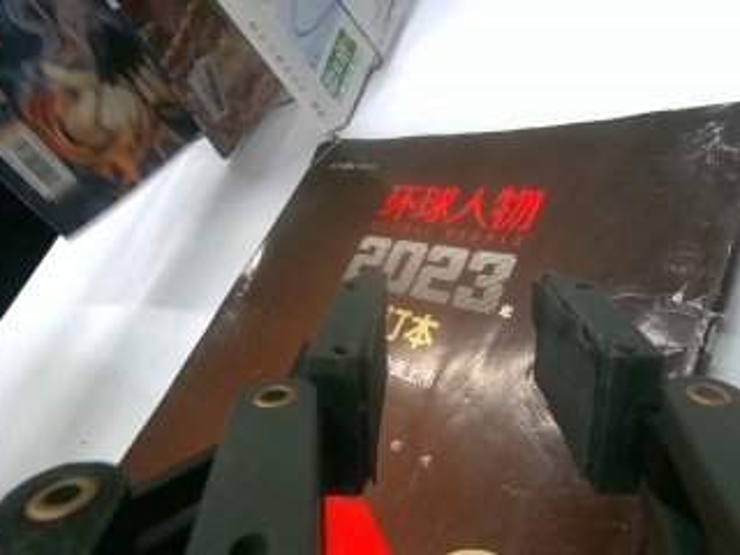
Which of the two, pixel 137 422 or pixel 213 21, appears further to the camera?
pixel 213 21

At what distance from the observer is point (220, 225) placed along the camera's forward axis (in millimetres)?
330

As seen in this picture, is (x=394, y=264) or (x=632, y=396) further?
(x=394, y=264)

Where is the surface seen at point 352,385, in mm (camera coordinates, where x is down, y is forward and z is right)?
(15, 72, -2)

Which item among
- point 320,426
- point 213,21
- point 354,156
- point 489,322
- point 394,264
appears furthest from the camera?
point 213,21

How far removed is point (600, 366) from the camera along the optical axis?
71 mm

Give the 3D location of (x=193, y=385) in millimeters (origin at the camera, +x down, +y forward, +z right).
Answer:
(50, 243, -82)

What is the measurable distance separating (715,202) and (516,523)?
0.332ft

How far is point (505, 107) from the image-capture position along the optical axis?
21.4 centimetres

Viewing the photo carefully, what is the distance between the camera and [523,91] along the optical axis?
8.31 inches

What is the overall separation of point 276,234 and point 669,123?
0.184 metres

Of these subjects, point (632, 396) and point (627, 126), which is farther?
point (627, 126)

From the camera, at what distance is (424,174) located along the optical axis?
0.216 meters

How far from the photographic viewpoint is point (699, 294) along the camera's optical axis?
0.396ft

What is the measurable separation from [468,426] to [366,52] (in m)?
0.241

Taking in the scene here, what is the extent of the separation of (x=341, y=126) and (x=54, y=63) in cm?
15.0

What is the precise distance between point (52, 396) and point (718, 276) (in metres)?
0.390

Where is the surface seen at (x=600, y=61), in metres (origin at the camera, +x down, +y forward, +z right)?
(-0.086, 0.191, 0.091)

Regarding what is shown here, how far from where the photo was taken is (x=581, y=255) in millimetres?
149

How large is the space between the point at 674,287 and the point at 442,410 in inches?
2.93

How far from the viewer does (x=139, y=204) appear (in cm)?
45.3

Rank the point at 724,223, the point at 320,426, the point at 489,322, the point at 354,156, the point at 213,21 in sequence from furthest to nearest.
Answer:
the point at 213,21
the point at 354,156
the point at 489,322
the point at 724,223
the point at 320,426

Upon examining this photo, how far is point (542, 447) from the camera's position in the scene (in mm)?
128
